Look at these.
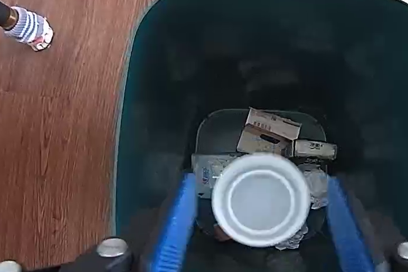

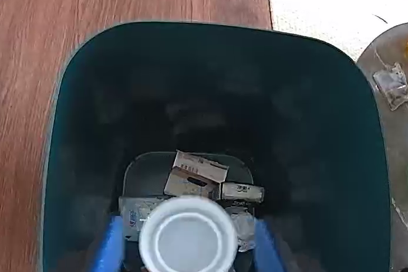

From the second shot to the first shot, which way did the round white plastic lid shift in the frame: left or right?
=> right
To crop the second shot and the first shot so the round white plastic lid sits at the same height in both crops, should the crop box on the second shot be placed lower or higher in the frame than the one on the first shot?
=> lower
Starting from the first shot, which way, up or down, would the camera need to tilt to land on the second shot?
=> up
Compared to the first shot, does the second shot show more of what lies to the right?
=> yes
